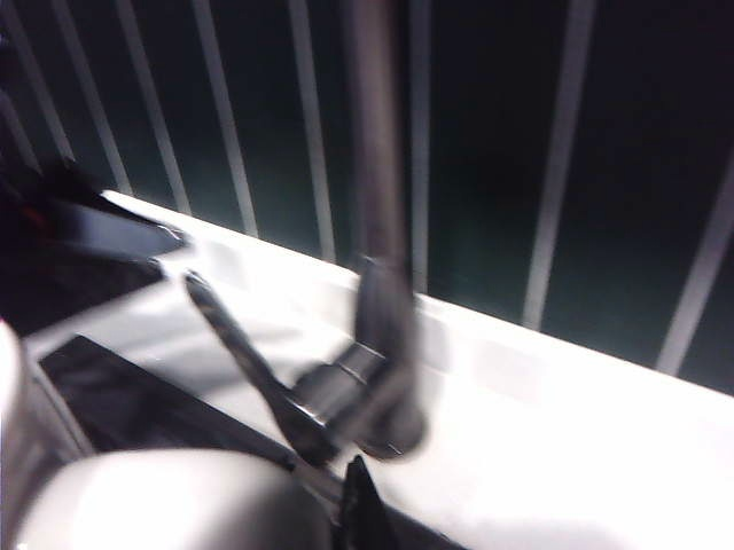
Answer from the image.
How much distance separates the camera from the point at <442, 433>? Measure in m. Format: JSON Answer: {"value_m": 0.348}
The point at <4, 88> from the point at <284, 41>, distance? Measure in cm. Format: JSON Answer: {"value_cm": 39.6}
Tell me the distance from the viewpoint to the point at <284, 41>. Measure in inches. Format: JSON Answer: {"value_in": 12.5}
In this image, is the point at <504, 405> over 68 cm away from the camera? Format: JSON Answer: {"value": false}
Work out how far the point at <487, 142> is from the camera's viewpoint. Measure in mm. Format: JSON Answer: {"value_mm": 290}
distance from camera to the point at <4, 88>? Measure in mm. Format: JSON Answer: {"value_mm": 536}
